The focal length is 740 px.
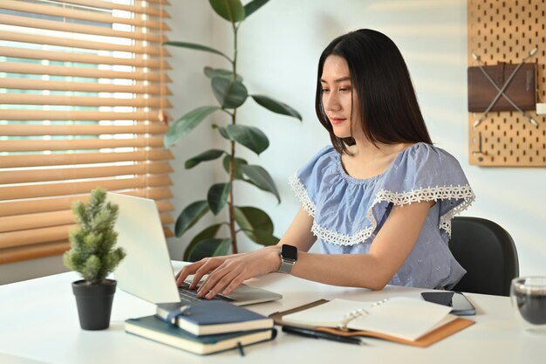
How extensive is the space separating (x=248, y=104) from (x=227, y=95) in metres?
0.58

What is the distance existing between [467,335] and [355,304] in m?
0.26

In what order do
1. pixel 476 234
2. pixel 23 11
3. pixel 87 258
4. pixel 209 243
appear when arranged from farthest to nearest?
pixel 209 243
pixel 23 11
pixel 476 234
pixel 87 258

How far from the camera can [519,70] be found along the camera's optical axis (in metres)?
3.00

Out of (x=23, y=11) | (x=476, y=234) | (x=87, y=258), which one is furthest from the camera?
(x=23, y=11)

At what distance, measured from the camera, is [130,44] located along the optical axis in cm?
351

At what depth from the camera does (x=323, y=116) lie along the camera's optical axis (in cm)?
227

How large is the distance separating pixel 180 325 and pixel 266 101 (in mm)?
2232

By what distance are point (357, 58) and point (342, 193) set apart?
378 mm

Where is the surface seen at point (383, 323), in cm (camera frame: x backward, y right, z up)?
(-129, 19, -24)

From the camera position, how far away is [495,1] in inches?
120

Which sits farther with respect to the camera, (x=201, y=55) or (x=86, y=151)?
(x=201, y=55)

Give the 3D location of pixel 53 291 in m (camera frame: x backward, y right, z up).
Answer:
(-1.71, -0.50, -0.25)

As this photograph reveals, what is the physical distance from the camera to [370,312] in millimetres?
1357

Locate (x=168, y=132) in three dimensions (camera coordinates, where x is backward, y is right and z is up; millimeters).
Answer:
(-3277, -459, 219)

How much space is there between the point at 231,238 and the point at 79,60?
1.07m

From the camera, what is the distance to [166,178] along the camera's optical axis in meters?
3.65

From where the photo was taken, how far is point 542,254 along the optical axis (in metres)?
3.02

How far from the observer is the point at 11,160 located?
9.44ft

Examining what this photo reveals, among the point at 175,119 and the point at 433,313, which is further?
the point at 175,119

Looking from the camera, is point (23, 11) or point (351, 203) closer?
point (351, 203)

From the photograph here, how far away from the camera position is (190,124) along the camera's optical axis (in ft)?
10.8

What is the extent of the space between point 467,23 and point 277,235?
4.50 feet
